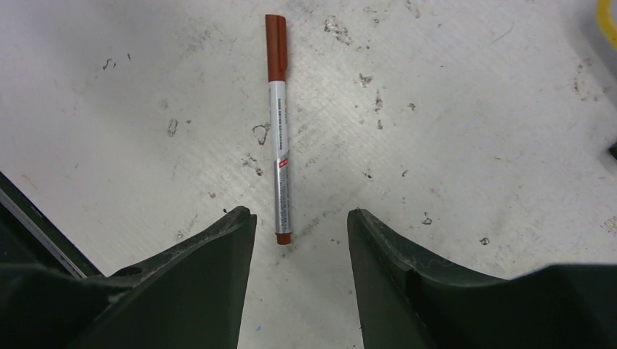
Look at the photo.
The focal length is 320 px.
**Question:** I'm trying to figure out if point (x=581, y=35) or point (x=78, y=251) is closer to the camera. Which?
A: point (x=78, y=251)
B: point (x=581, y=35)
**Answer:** B

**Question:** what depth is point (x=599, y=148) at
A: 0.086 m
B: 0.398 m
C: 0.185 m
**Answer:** C

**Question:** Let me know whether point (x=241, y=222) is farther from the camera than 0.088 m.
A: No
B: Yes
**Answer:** B

